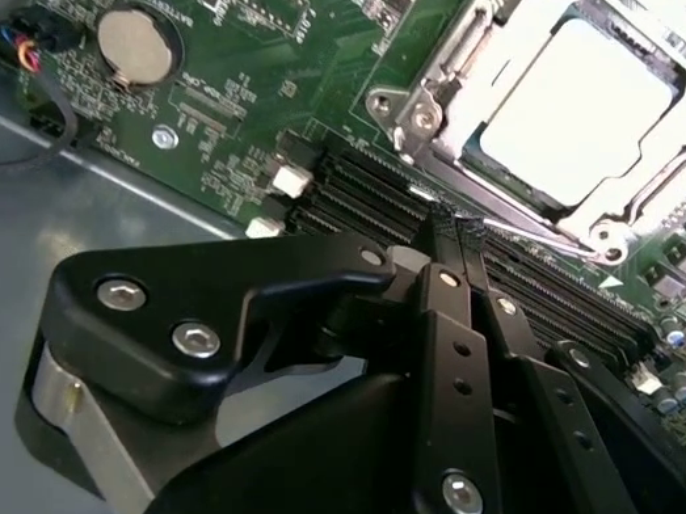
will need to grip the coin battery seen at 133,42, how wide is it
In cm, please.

2.3 centimetres

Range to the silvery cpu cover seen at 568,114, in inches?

5.7 inches

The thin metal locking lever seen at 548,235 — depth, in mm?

175 millimetres

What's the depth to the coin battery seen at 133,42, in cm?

14.1 centimetres

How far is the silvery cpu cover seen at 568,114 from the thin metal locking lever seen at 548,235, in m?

0.043 metres

